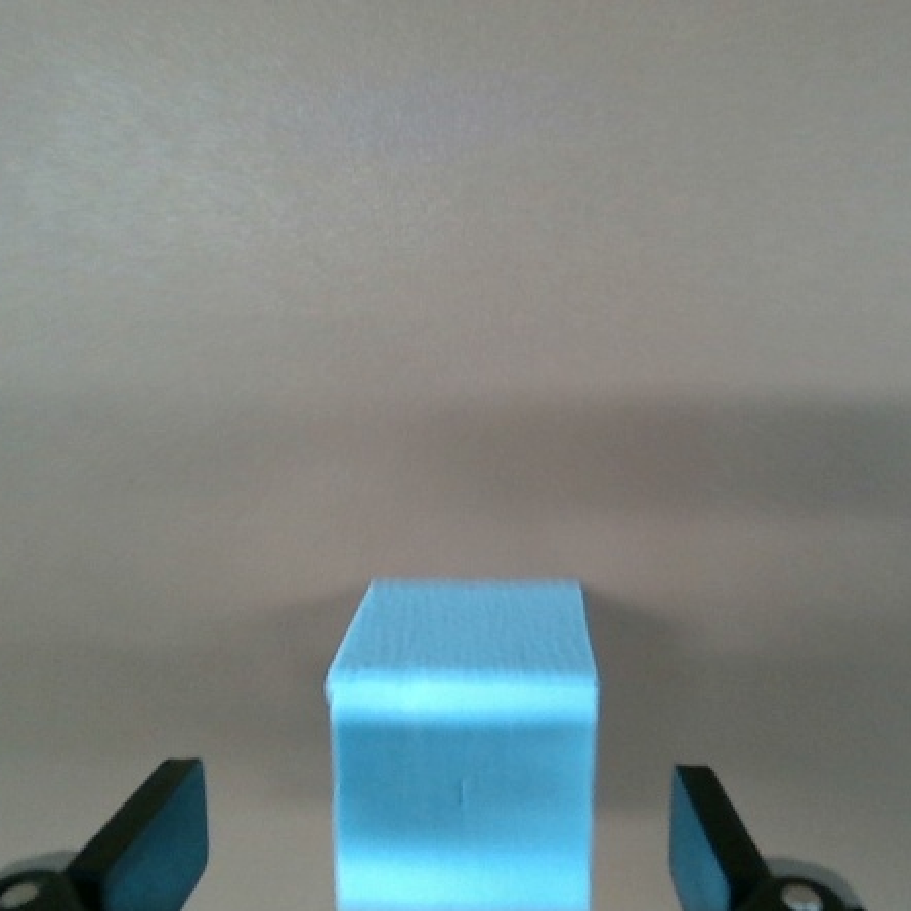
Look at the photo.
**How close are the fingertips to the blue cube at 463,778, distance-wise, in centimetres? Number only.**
0.4

